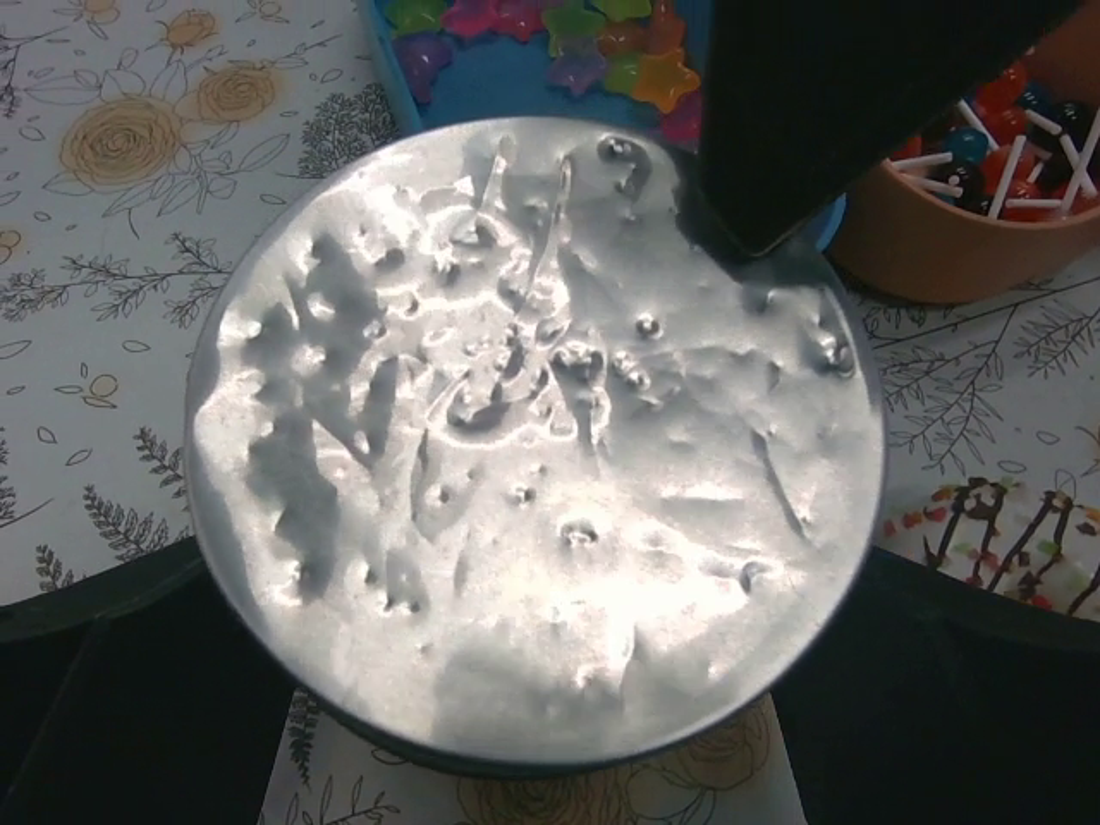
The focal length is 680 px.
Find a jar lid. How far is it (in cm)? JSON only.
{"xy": [537, 464], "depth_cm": 7.7}
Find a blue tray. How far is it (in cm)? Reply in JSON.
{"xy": [464, 93], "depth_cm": 23.0}
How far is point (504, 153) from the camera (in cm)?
9.4
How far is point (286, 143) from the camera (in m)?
0.225
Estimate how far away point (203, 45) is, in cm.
24.3
